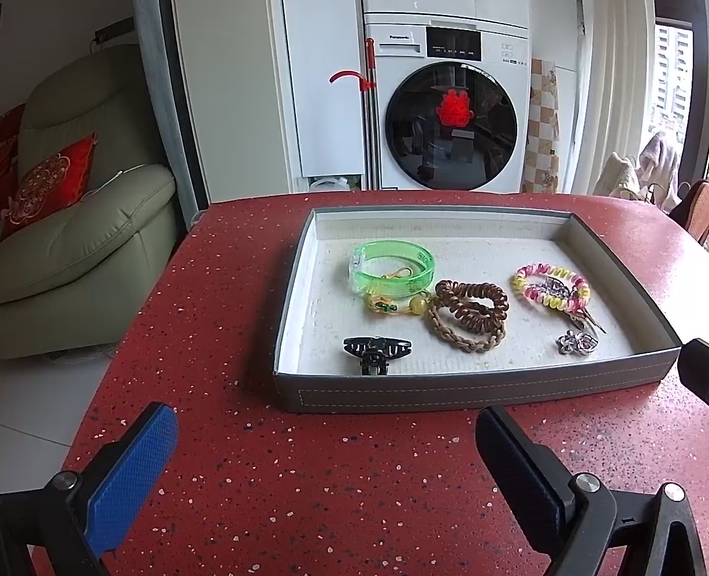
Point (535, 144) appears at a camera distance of 1226 mm.
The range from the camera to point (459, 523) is 145 mm.
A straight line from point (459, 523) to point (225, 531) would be 119 mm long.
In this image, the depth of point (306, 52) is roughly 1013 mm.
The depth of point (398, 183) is 1285 mm.
